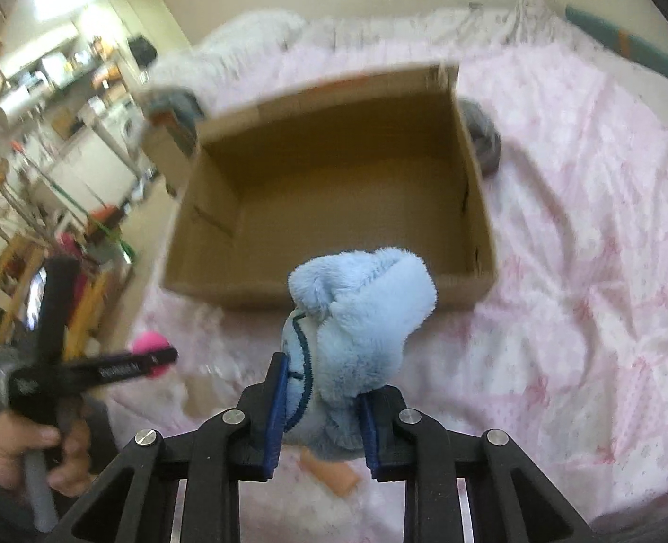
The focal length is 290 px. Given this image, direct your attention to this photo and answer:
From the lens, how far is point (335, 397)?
0.292ft

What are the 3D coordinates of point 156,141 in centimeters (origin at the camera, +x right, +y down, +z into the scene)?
(-61.0, -46.5, 80.8)

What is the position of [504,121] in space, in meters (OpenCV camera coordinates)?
(0.270, -0.241, 0.360)

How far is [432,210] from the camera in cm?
29.4

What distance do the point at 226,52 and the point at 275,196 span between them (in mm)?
656

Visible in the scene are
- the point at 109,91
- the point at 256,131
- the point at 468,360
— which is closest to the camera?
the point at 468,360

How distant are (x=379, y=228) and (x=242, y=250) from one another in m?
0.173

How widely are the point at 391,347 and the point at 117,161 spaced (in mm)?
3087

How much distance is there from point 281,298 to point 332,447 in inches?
5.92

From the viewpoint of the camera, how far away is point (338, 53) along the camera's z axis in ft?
2.462

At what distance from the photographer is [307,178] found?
14.24 inches

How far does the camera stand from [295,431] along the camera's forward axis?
9.5 centimetres

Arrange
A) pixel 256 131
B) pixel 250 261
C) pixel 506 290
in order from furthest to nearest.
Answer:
pixel 250 261, pixel 256 131, pixel 506 290

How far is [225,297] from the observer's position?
24.9 cm

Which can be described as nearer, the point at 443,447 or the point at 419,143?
the point at 443,447

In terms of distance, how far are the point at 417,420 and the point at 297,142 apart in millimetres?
308

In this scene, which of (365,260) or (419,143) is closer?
(365,260)

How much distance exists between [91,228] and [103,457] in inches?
64.24

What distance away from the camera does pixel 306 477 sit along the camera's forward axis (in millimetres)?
190

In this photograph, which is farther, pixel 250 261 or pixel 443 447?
pixel 250 261

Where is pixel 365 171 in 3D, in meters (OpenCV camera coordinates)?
(0.038, -0.121, 0.337)

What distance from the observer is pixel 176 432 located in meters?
0.231

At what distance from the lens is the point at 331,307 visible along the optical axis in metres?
0.097
